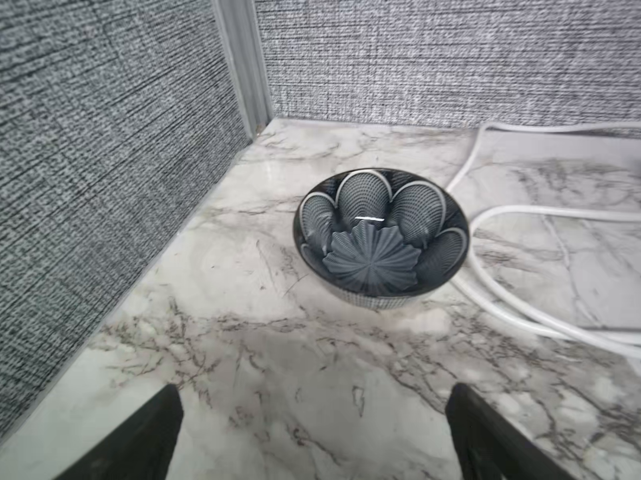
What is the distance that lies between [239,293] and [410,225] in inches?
5.70

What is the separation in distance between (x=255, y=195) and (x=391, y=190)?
5.99 inches

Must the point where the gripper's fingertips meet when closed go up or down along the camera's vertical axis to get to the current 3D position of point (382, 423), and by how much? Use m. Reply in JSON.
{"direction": "down", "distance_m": 0.046}

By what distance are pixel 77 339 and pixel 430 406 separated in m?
0.313

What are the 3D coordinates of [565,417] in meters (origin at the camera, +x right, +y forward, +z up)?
(0.134, 0.152, -0.091)

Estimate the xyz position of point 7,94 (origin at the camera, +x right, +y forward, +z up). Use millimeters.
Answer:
(-228, 188, 100)

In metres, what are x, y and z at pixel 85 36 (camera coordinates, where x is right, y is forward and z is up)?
(-0.204, 0.227, 0.165)

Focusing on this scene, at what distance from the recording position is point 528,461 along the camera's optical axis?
6.4 cm

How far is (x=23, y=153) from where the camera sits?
0.656ft

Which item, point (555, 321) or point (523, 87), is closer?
point (555, 321)

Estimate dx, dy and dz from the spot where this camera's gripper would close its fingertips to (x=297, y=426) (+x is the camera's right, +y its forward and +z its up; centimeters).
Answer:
(-1.0, 6.0, -5.0)

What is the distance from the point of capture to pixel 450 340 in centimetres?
18.2

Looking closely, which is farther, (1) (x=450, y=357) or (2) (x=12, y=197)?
(2) (x=12, y=197)

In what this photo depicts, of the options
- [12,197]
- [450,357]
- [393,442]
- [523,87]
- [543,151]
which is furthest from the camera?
[523,87]

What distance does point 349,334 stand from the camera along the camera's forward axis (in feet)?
0.617

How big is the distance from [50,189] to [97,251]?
0.063 m

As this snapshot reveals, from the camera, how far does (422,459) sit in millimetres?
143

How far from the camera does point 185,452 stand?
0.149 meters

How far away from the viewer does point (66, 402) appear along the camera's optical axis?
0.169 m

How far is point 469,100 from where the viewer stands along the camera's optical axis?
1.207 feet

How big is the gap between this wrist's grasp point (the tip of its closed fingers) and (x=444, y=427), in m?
0.103

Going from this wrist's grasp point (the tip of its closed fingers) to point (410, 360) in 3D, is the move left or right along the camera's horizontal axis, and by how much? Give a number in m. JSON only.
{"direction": "right", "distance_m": 0.061}

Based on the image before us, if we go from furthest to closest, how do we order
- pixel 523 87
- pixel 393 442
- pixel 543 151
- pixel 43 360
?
pixel 523 87, pixel 543 151, pixel 43 360, pixel 393 442

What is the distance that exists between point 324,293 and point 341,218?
0.190ft

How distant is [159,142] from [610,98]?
1.710 ft

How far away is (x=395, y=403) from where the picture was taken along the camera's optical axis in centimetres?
16.0

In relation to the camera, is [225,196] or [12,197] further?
[225,196]
